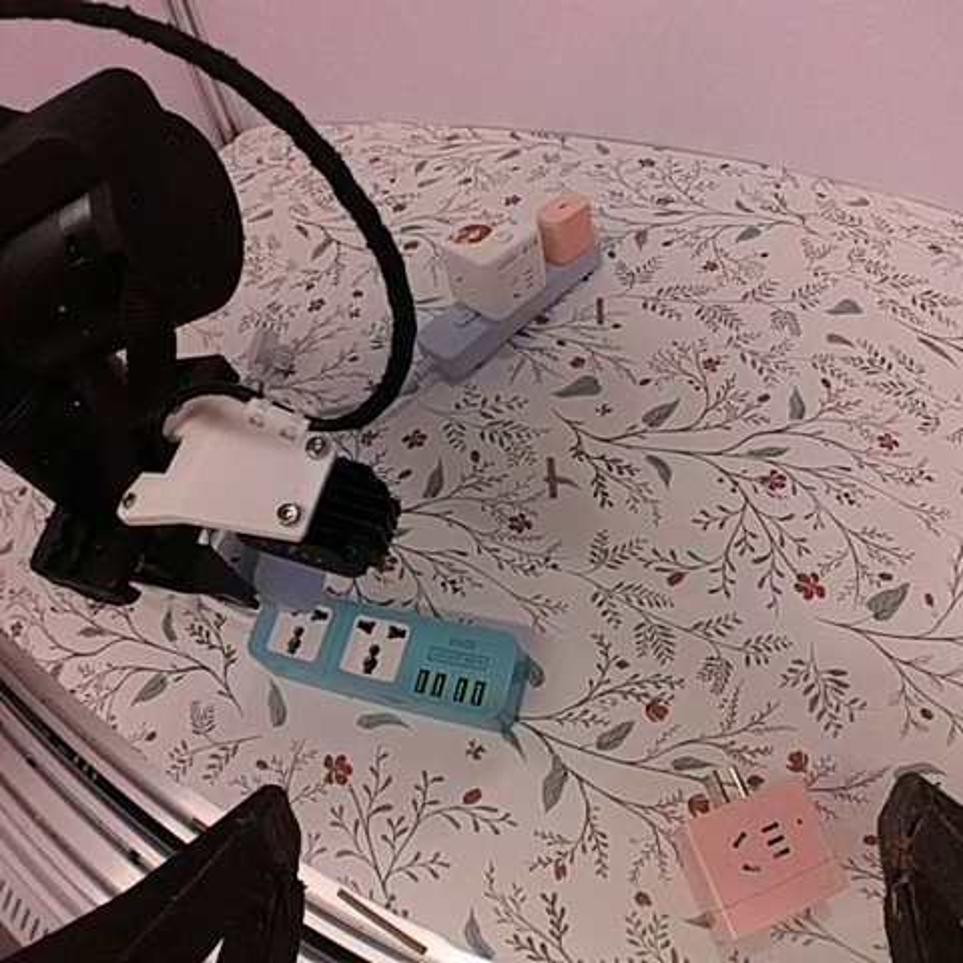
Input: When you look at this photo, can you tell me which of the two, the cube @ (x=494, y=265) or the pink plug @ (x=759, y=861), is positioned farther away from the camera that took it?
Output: The cube is further.
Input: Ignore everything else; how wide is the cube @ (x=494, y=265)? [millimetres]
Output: Approximately 68 millimetres.
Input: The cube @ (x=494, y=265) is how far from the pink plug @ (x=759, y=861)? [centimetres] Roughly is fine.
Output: 38 centimetres or so.
